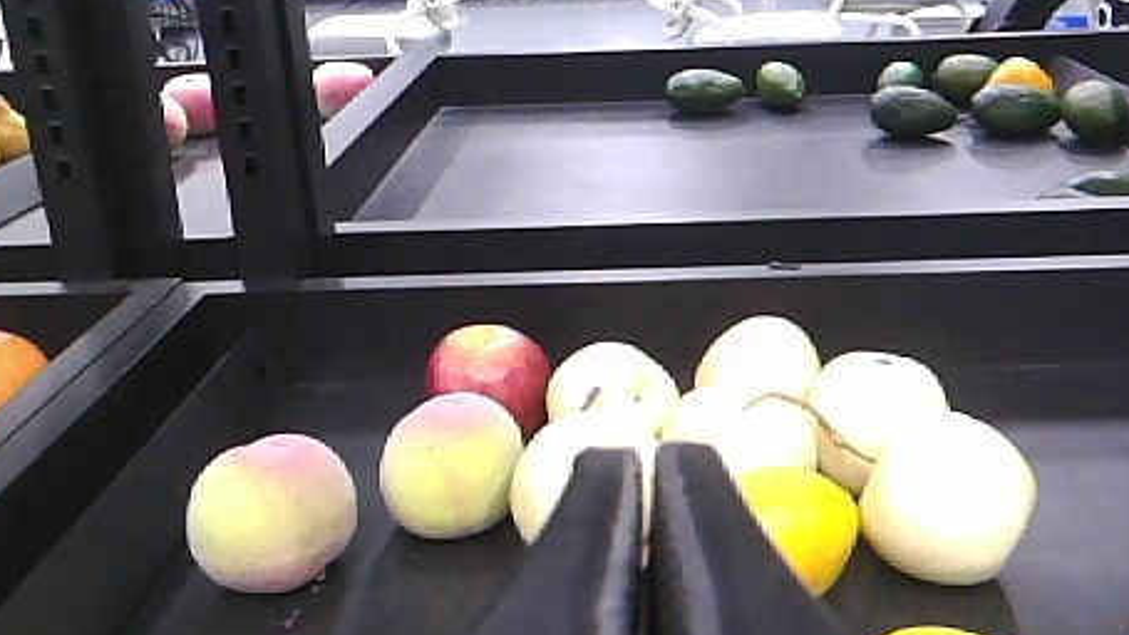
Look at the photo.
1. is the peach at [271, 514] thinner than 5 centimeters across
No
2. What's the depth to the peach at [271, 514]? (in centimetres) Number only.
58.9
